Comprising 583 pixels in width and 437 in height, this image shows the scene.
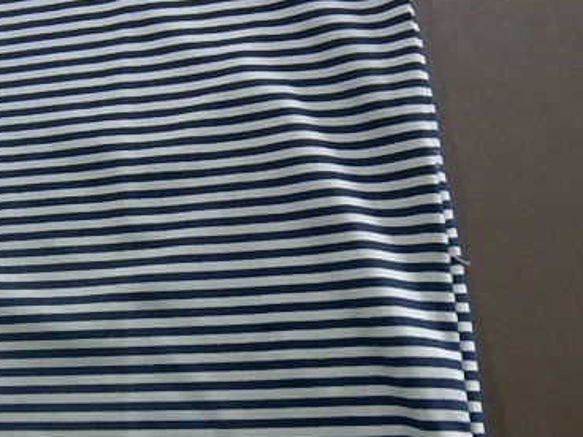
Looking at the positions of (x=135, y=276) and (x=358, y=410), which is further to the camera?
(x=135, y=276)

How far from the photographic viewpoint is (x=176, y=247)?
0.26m

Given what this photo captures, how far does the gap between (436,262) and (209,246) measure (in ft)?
0.25

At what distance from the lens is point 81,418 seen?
9.55 inches

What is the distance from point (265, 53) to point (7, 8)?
11.0 cm

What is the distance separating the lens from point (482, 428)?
0.22 metres

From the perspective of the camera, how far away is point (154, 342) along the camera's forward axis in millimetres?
247

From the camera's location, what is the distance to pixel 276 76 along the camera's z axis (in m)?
0.27

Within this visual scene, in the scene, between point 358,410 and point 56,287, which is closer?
point 358,410

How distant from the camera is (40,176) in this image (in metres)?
0.27

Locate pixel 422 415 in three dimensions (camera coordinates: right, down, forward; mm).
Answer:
(39, 59, 222)

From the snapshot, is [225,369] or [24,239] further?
[24,239]

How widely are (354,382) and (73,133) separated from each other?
0.14 meters

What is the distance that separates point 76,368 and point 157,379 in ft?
0.10

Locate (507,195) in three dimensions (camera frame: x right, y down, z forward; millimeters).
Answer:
(71, -7, 250)

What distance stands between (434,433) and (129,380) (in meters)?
0.10

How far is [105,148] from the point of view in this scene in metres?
0.27

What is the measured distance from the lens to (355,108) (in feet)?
0.86

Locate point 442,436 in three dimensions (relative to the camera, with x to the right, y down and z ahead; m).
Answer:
(0.044, 0.064, 0.218)

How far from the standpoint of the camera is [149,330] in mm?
248

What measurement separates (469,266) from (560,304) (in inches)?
1.16
